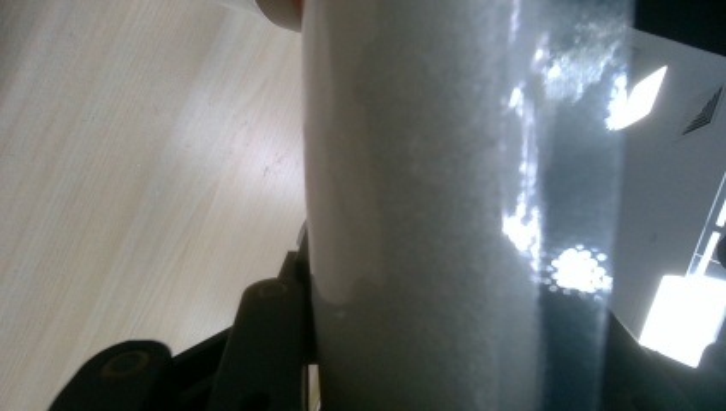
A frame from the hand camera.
Please report the distance between the lens and the spot at pixel (83, 269). In meters, please.

approximately 0.19 metres

Compare the spot at pixel (648, 302) with the spot at pixel (242, 29): which one is closer to the camera?

the spot at pixel (242, 29)

The spot at pixel (678, 249) vs the spot at pixel (257, 125): how much deeper into the scene is the first (meters)?

approximately 1.17 metres

The spot at pixel (83, 269) and the spot at pixel (257, 125): distance (meters)?

approximately 0.17 metres

Would the spot at pixel (672, 55) be more than 1 metre from the camera in this shot?

yes

